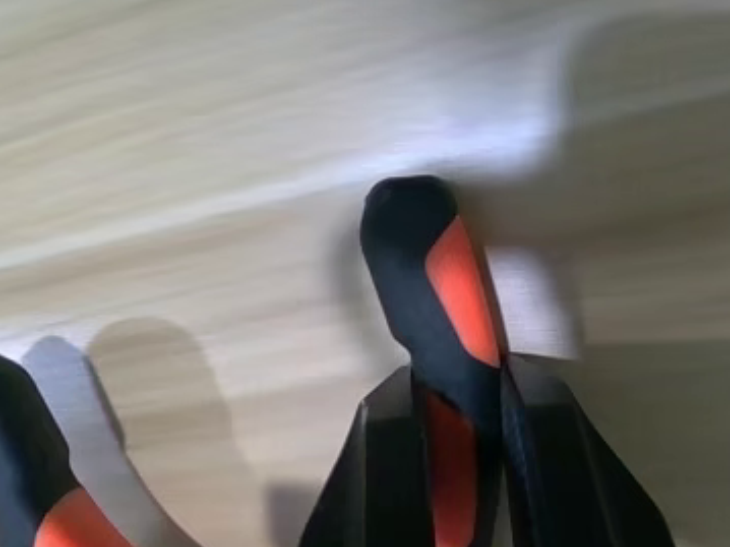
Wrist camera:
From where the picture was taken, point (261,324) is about 6.0in away.
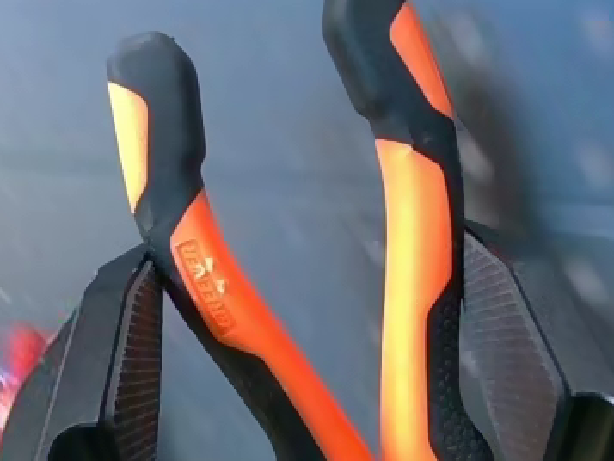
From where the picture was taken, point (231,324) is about 4.8in away.
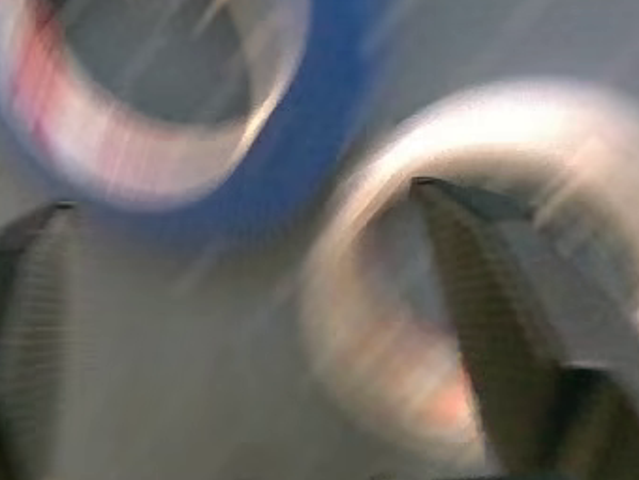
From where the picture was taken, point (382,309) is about 12.5in away.
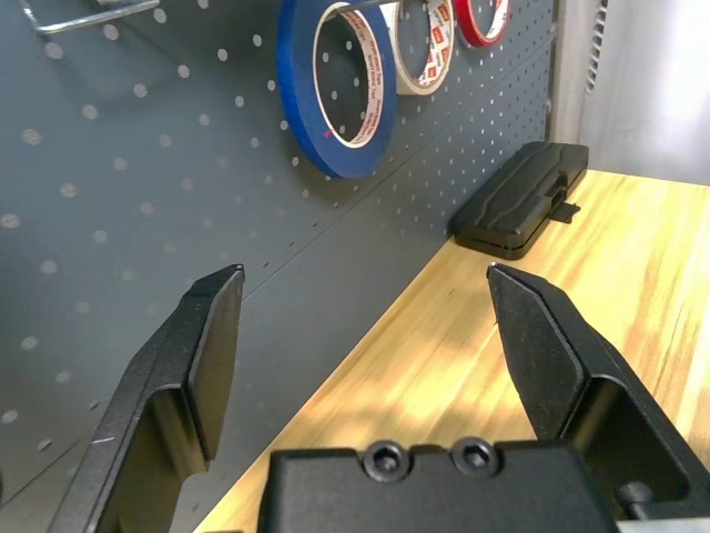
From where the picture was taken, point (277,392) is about 13.5in away.
